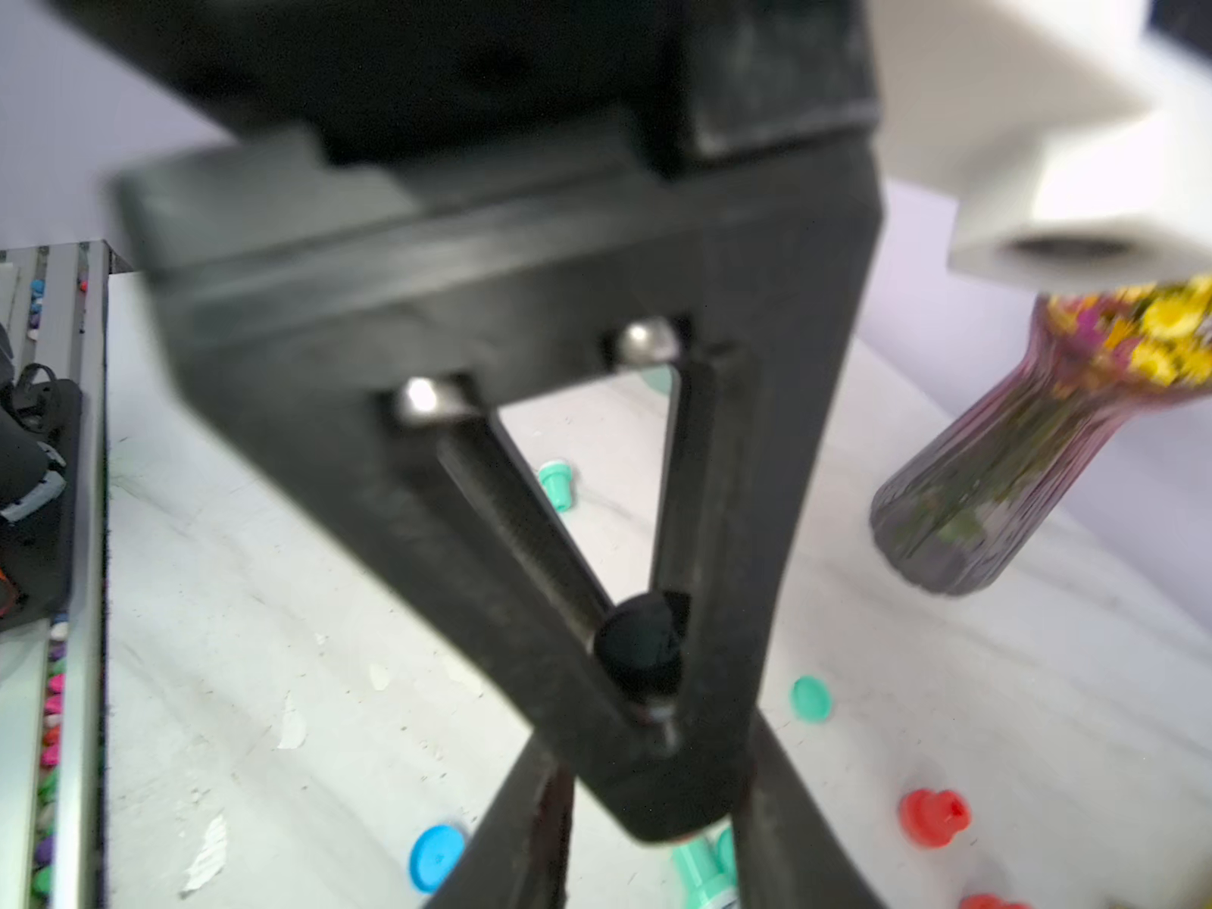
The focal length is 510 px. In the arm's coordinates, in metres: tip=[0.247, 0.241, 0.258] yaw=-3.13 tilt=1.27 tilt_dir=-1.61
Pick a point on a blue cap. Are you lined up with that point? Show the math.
Blue cap: pixel (439, 844)
Where the gripper would land if lowered vertically: (648, 734)
Offset right in the picture ~ -0.068 m
Offset up in the picture ~ 0.020 m, after correcting for the viewing angle (in raw pixels, the point is below the landing spot)
Picture right, in the arm's axes = (cos(yaw), sin(yaw)) = (cos(-3.13), sin(-3.13)) = (-1.000, -0.012)
Picture up, in the arm's axes = (-sin(yaw), cos(yaw)) = (0.012, -1.000)
Move = offset right * picture right + offset up * picture up = -0.068 * (-1.000, -0.012) + 0.020 * (0.012, -1.000) = (0.068, -0.019) m
New position = tip + move = (0.247, 0.241) + (0.068, -0.019) = (0.315, 0.222) m
Length of the move = sqrt(0.068**2 + (-0.019)**2) = 0.071 m
Lined up (within 0.02 m)? 0.071 >= 0.02, so no
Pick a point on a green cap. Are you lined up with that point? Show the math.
Green cap: pixel (697, 876)
Where the gripper would land if lowered vertically: (648, 734)
Offset right in the picture ~ 0.064 m
Offset up in the picture ~ 0.009 m, after correcting for the viewing angle (in raw pixels, the point is below the landing spot)
Picture right, in the arm's axes = (cos(yaw), sin(yaw)) = (cos(-3.13), sin(-3.13)) = (-1.000, -0.012)
Picture up, in the arm's axes = (-sin(yaw), cos(yaw)) = (0.012, -1.000)
Move = offset right * picture right + offset up * picture up = 0.064 * (-1.000, -0.012) + 0.009 * (0.012, -1.000) = (-0.064, -0.010) m
New position = tip + move = (0.247, 0.241) + (-0.064, -0.010) = (0.183, 0.231) m
Length of the move = sqrt((-0.064)**2 + (-0.010)**2) = 0.065 m
Lined up (within 0.02 m)? 0.065 >= 0.02, so no
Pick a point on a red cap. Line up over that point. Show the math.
Red cap: pixel (935, 816)
Where the gripper would land if lowered vertically: (648, 734)
Offset right in the picture ~ 0.200 m
Offset up in the picture ~ 0.038 m, after correcting for the viewing angle (in raw pixels, the point is below the landing spot)
Picture right, in the arm's axes = (cos(yaw), sin(yaw)) = (cos(-3.13), sin(-3.13)) = (-1.000, -0.012)
Picture up, in the arm's axes = (-sin(yaw), cos(yaw)) = (0.012, -1.000)
Move = offset right * picture right + offset up * picture up = 0.200 * (-1.000, -0.012) + 0.038 * (0.012, -1.000) = (-0.200, -0.040) m
New position = tip + move = (0.247, 0.241) + (-0.200, -0.040) = (0.047, 0.201) m
Length of the move = sqrt((-0.200)**2 + (-0.040)**2) = 0.204 m
Lined up before moving (within 0.02 m)? 0.204 >= 0.02, so no
